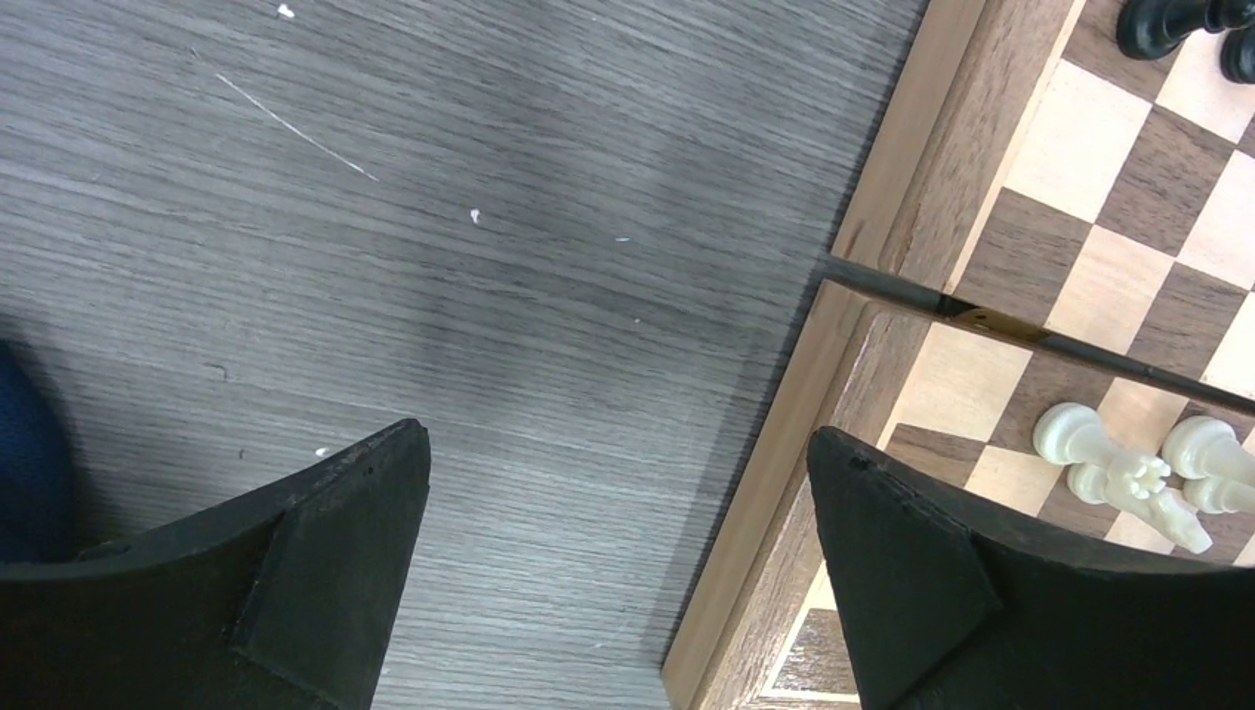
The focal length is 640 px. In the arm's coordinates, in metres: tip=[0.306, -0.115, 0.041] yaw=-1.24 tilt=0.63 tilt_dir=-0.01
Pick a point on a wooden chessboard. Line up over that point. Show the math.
Wooden chessboard: at (1082, 232)
Spot straight below the gripper: (595, 397)
Error right in the picture: about 0.119 m
Error up in the picture: about 0.044 m
Picture right, in the arm's axes = (cos(yaw), sin(yaw)) = (cos(-1.24), sin(-1.24)) = (0.325, -0.946)
Picture up, in the arm's axes = (-sin(yaw), cos(yaw)) = (0.946, 0.325)
Move = error right * picture right + error up * picture up = 0.119 * (0.325, -0.946) + 0.044 * (0.946, 0.325) = (0.080, -0.098) m
Goal = tip + move = (0.306, -0.115) + (0.080, -0.098) = (0.386, -0.213) m
Length of the move = sqrt(0.080^2 + (-0.098)^2) = 0.127 m
Lined up to begin with (within 0.02 m)? 0.127 >= 0.02, so no
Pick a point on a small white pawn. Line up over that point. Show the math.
Small white pawn: at (1205, 451)
Spot straight below the gripper: (595, 397)
Error right in the picture: about 0.169 m
Error up in the picture: about -0.018 m
Picture right, in the arm's axes = (cos(yaw), sin(yaw)) = (cos(-1.24), sin(-1.24)) = (0.325, -0.946)
Picture up, in the arm's axes = (-sin(yaw), cos(yaw)) = (0.946, 0.325)
Move = error right * picture right + error up * picture up = 0.169 * (0.325, -0.946) + (-0.018) * (0.946, 0.325) = (0.038, -0.166) m
Goal = tip + move = (0.306, -0.115) + (0.038, -0.166) = (0.344, -0.281) m
Length of the move = sqrt(0.038^2 + (-0.166)^2) = 0.170 m
Lined up to begin with (within 0.02 m)? 0.170 >= 0.02, so no
